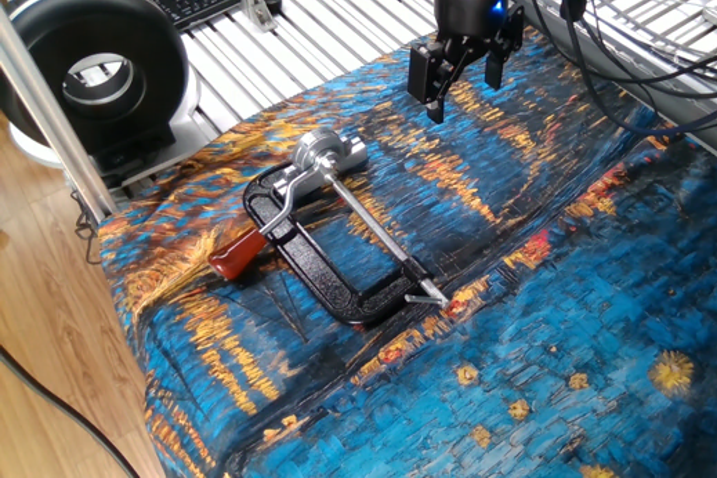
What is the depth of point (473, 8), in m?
0.607
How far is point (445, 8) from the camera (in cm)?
61.8
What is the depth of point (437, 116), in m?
0.713
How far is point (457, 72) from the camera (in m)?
0.672
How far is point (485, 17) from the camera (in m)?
0.616
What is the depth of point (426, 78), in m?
0.650
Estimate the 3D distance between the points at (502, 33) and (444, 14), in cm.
12.0
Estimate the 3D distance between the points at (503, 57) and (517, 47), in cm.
2.1
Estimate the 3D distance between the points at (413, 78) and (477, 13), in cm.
9.8
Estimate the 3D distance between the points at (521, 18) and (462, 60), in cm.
9.1
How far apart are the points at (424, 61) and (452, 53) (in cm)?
3.7
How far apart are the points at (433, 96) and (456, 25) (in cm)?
8.5
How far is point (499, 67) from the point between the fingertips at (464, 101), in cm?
5.5
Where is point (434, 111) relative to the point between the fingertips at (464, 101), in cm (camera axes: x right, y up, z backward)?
-3.5, -1.8, 3.9
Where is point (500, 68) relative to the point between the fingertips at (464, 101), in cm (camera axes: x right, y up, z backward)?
4.1, 3.6, 1.2
